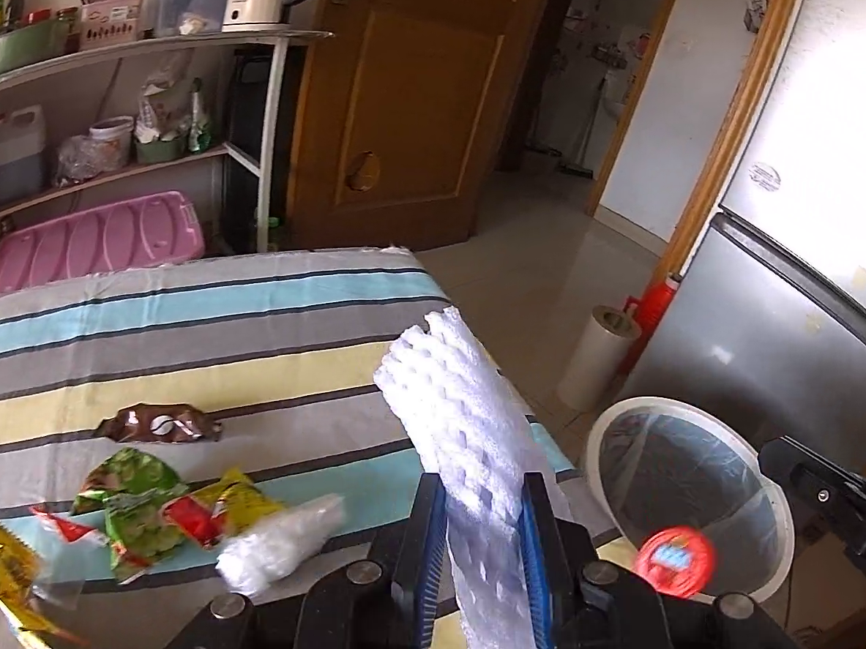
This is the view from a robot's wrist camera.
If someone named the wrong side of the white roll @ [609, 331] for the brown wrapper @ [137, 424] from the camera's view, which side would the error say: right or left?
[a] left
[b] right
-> [b] right
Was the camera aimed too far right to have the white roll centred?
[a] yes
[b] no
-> [b] no
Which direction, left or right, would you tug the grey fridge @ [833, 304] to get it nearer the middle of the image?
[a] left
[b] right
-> [a] left
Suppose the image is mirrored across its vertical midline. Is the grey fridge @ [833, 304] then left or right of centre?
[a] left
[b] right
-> [a] left
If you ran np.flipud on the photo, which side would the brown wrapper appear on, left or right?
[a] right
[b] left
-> [b] left
